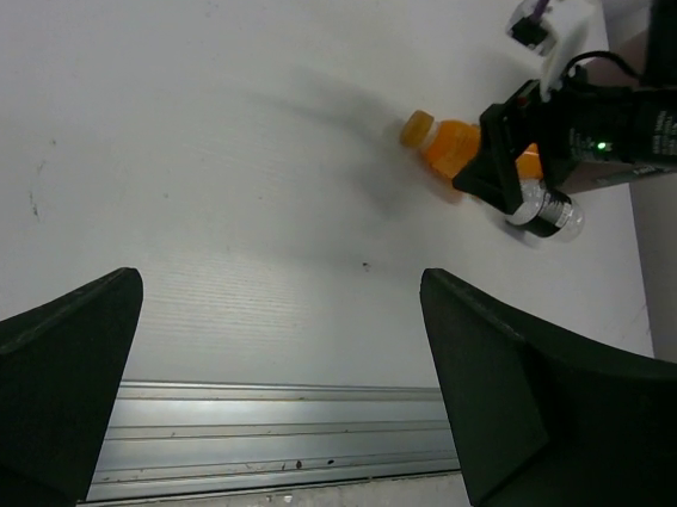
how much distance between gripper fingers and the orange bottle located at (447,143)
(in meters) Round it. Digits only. 0.39
